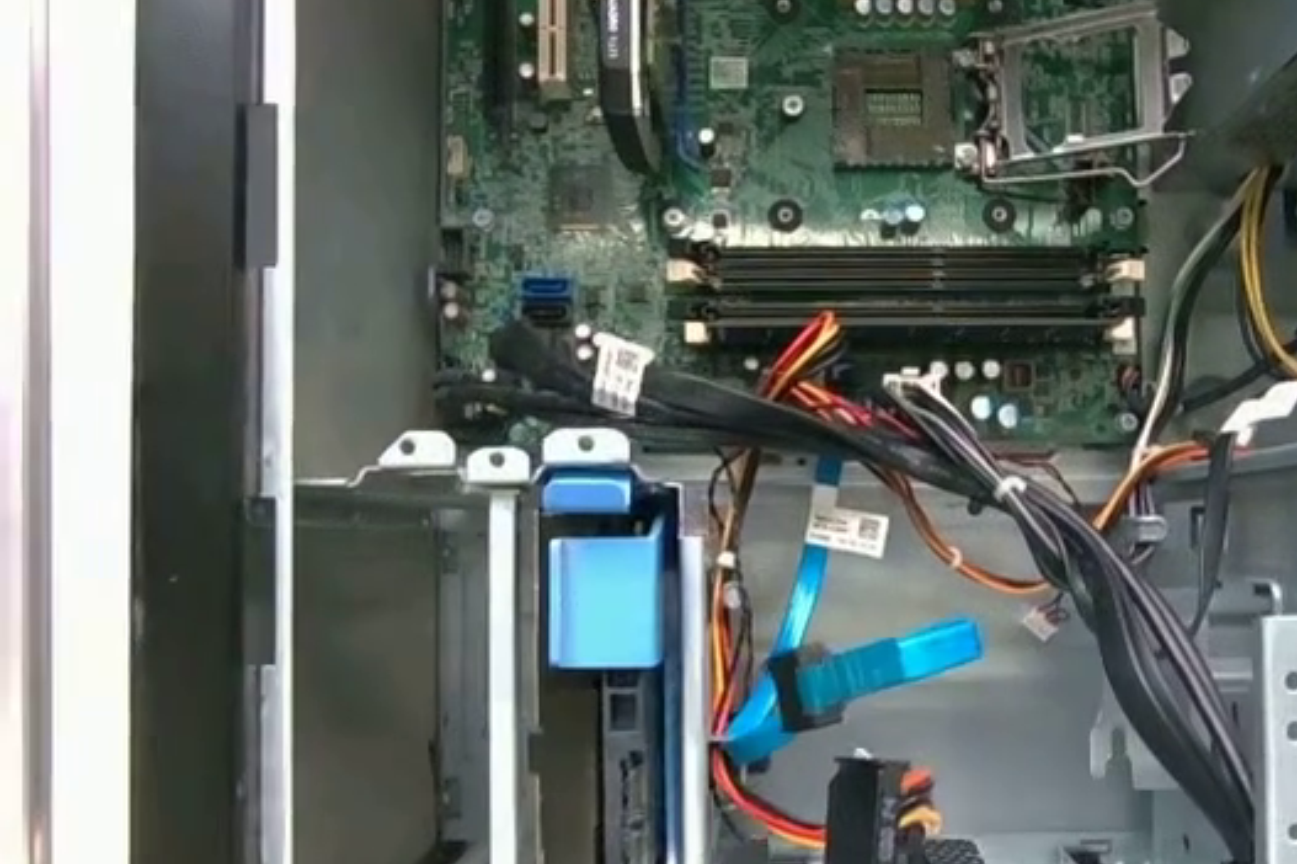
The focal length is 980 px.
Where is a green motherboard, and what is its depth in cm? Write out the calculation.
Position in the image: (813, 45)
Opposite edges: (444, 178), (1128, 178)
Apparent span = 1128 - 444 = 684 px
Real span ≈ 23.8 cm
Depth = focal length × real span / apparent span = 980 × 23.8 / 684 = 34.1 cm
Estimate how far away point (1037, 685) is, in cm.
35.4
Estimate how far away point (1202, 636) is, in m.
0.280
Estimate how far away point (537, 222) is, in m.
0.339
